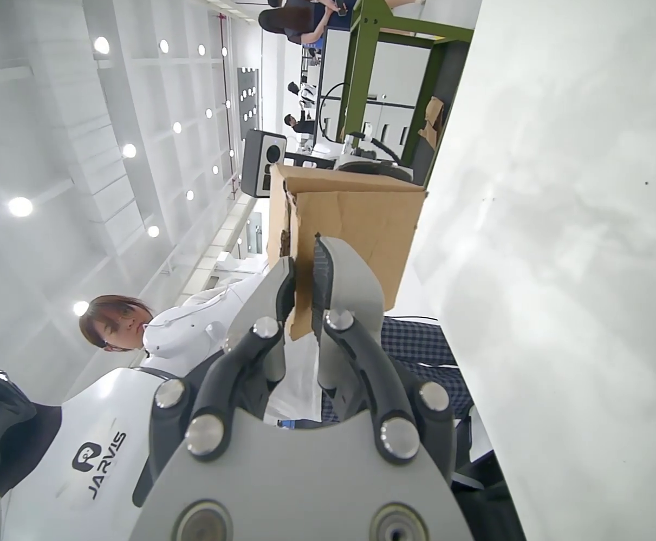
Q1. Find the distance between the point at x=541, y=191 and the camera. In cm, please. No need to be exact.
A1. 29 cm

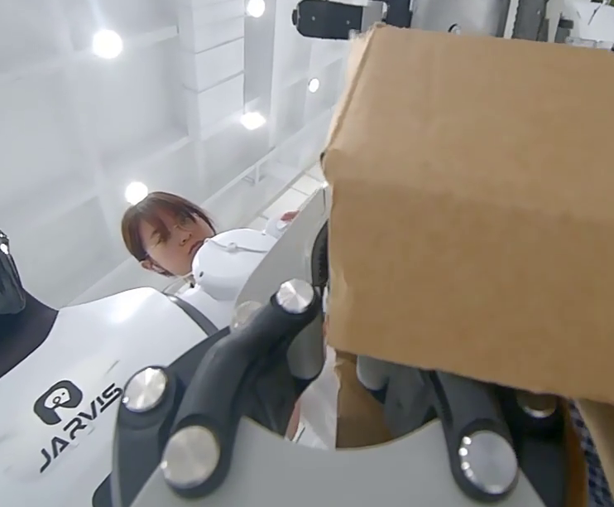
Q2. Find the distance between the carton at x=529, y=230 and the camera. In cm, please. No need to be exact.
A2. 6 cm

